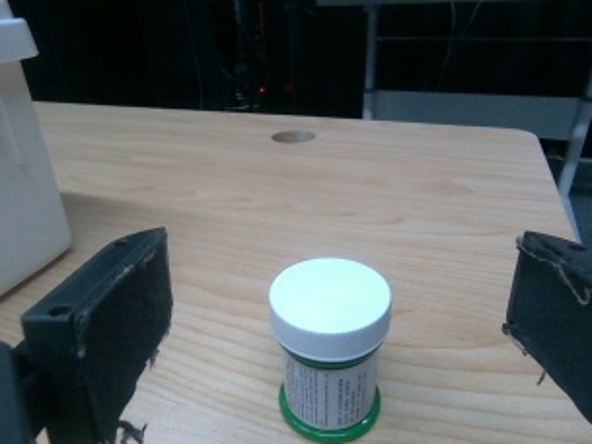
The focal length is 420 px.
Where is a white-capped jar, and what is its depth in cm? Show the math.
Position in the image: (330, 296)
Edge pixels: (330, 258), (330, 441)
Span in the image = 441 - 258 = 183 px
True span ≈ 6.5 cm
Distance from the camera = focal length · true span / span in the image = 420 · 6.5 / 183 = 14.9 cm
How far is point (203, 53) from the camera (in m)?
1.919
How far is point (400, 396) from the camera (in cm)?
16.8
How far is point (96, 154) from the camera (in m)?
0.442
